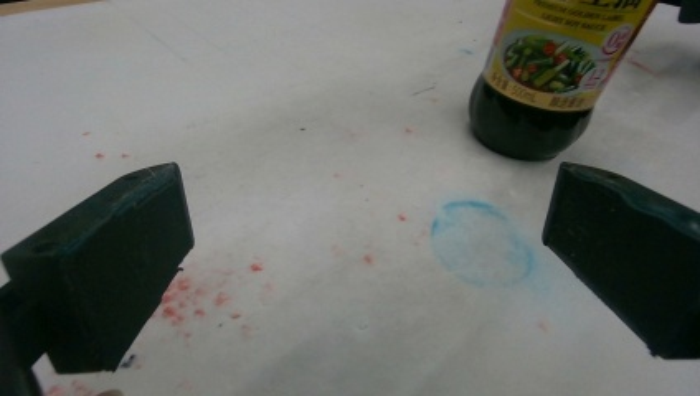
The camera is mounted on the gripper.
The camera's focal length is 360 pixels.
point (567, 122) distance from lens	257 mm
